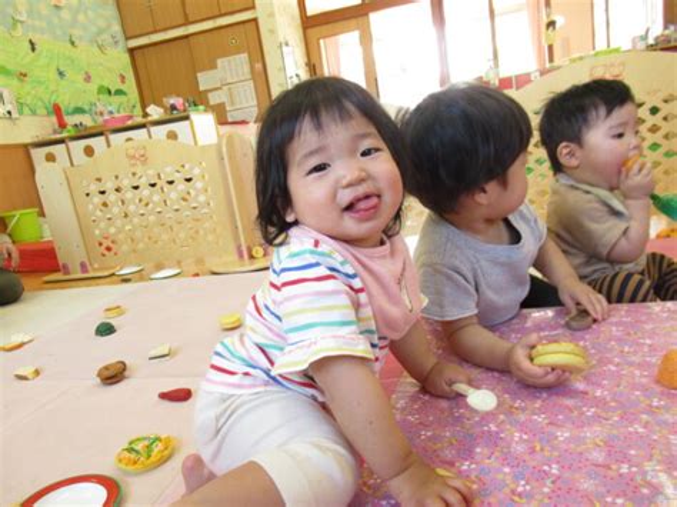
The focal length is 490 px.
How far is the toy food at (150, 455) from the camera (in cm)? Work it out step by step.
Edge pixels: (114, 458), (176, 447)
Actual size ≈ 7.7 cm
Size in pixels = sqrt((176 - 114)^2 + (458 - 447)^2) = 63 px
Depth = focal length * actual size / size in pixels = 490 * 7.7 / 63 = 59.9 cm
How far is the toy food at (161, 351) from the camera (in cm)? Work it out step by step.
Edge pixels: (148, 355), (172, 349)
Actual size ≈ 4.5 cm
Size in pixels = sqrt((172 - 148)^2 + (355 - 349)^2) = 25 px
Depth = focal length * actual size / size in pixels = 490 * 4.5 / 25 = 88.2 cm
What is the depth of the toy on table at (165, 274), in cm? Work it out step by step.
Edge pixels: (149, 276), (181, 271)
Actual size ≈ 10.8 cm
Size in pixels = sqrt((181 - 149)^2 + (276 - 271)^2) = 32 px
Depth = focal length * actual size / size in pixels = 490 * 10.8 / 32 = 165.4 cm
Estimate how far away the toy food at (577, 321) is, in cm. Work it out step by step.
Edge pixels: (565, 320), (594, 320)
Actual size ≈ 4.1 cm
Size in pixels = 594 - 565 = 29 px
Depth = focal length * actual size / size in pixels = 490 * 4.1 / 29 = 69.3 cm
